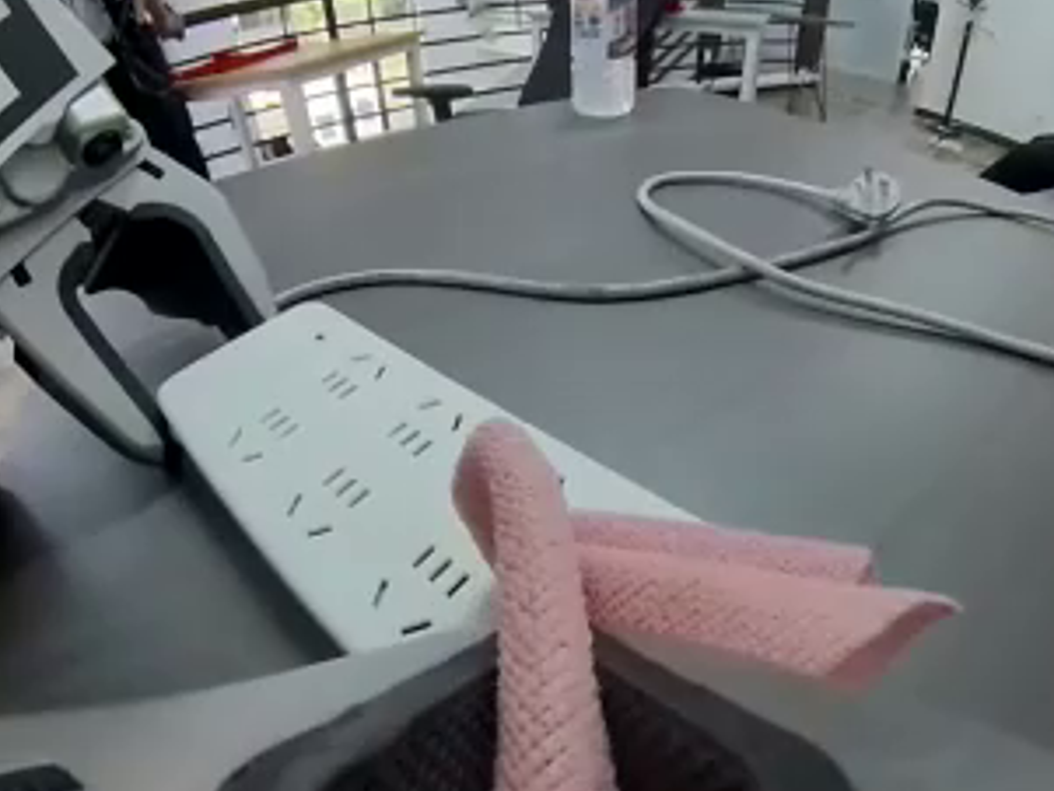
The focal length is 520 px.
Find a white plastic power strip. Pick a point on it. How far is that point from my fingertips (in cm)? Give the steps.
Where the fingertips would meet: at (522, 609), depth ≈ 10.7 cm
White plastic power strip: at (316, 425), depth ≈ 17.5 cm
Ahead = object depth - fingertip depth = 17.5 - 10.7 = 6.8 cm
Right of the fingertips ≈ -7.6 cm
Down from the fingertips ≈ -3.1 cm
Straight-line distance = √(ahead² + right² + down²) = √(6.8² + (-7.6)² + (-3.1)²) = 10.7 cm
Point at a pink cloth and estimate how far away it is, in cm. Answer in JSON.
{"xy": [775, 600], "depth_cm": 11.1}
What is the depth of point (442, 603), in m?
0.12
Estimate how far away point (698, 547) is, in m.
0.13
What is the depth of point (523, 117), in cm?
61.8
